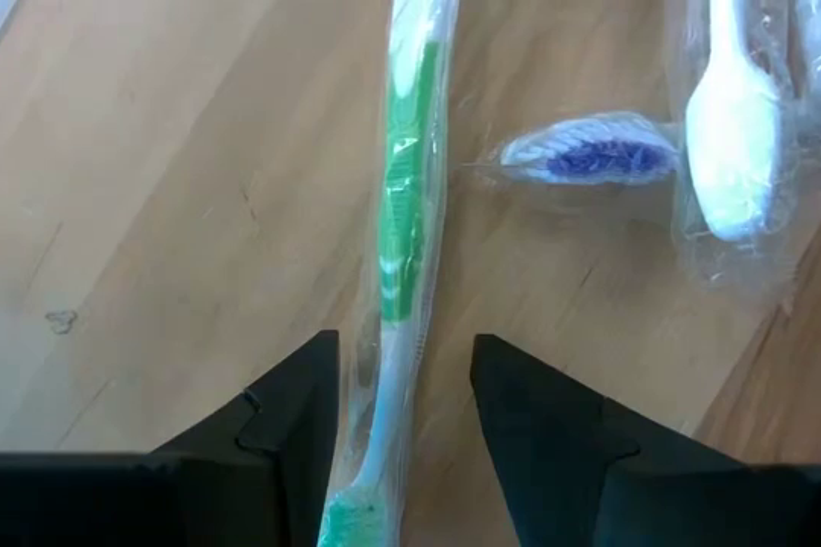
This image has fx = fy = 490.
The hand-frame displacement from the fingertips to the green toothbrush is 1.0 centimeters left, 2.6 centimeters down and 1.8 centimeters back.
